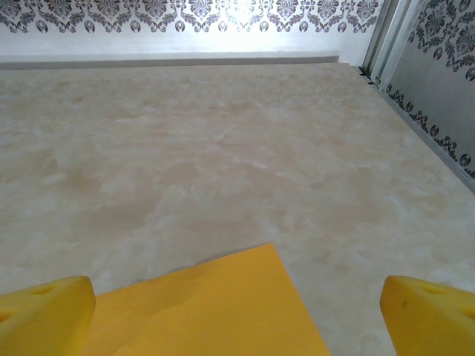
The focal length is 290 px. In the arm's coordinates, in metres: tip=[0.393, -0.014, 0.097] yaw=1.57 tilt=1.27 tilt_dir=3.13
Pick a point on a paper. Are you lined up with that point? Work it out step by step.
Paper: at (234, 304)
Going straight down, the gripper lands: below the image
Error right in the image ≈ 0.000 m
Error up in the image ≈ 0.034 m
Image right, in the arm's axes = (cos(yaw), sin(yaw)) = (cos(1.57), sin(1.57)) = (0.001, 1.000)
Image up, in the arm's axes = (-sin(yaw), cos(yaw)) = (-1.000, 0.001)
Move = error right * image right + error up * image up = 0.000 * (0.001, 1.000) + 0.034 * (-1.000, 0.001) = (-0.034, 0.000) m
New position = tip + move = (0.393, -0.014) + (-0.034, 0.000) = (0.359, -0.014) m
Distance to move = sqrt((-0.034)^2 + 0.000^2) = 0.034 m
Lined up (within 0.02 m)? 0.034 >= 0.02, so no
